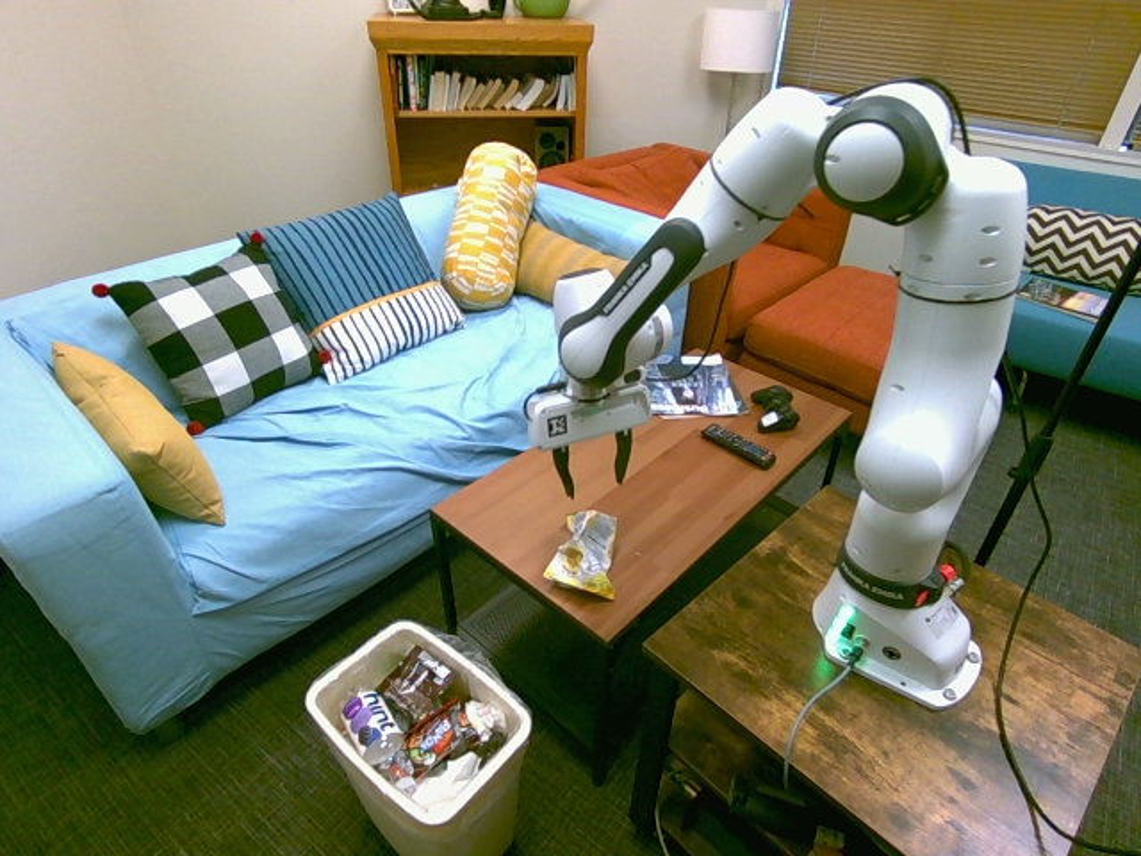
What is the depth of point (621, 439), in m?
1.12
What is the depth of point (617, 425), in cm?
110.2
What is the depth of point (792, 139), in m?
0.71
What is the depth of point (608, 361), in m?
0.88
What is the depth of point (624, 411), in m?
1.10
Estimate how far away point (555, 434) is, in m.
1.06
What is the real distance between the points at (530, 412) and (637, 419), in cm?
17.7
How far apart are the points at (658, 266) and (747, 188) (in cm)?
12.6
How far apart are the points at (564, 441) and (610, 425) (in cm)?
7.9
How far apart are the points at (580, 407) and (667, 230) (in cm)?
34.3
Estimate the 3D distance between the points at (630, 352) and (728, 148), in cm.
26.7
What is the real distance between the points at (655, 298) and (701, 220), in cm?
10.0
